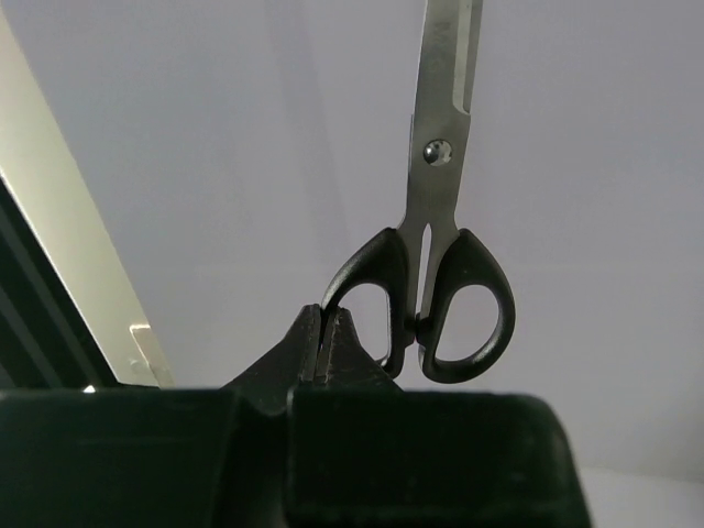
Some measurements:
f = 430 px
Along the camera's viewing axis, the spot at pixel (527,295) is 60.3 cm out.
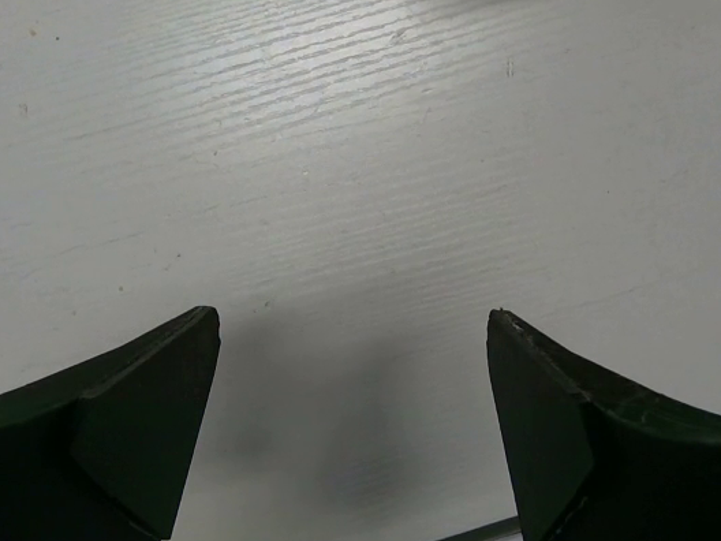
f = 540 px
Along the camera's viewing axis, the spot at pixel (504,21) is 22.0 cm out.
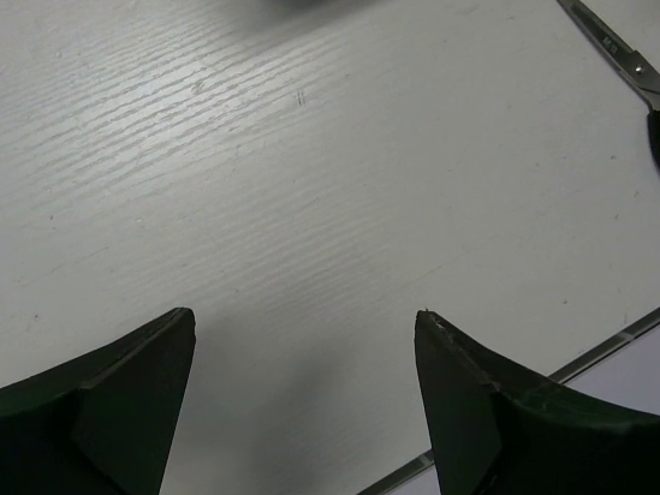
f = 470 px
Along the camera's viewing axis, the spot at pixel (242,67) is 22.5 cm out.
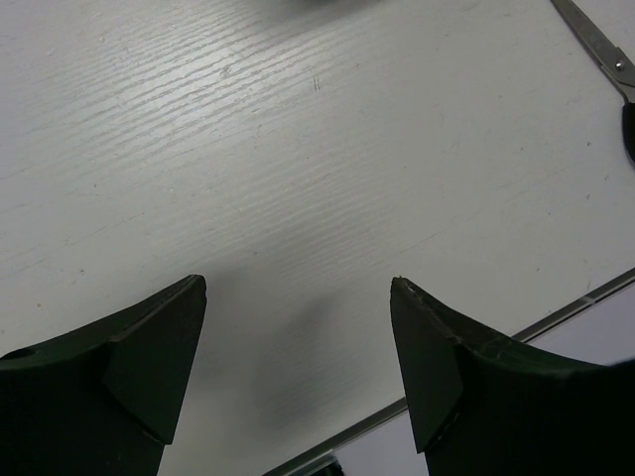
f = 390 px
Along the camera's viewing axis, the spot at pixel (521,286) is 26.4 cm out.
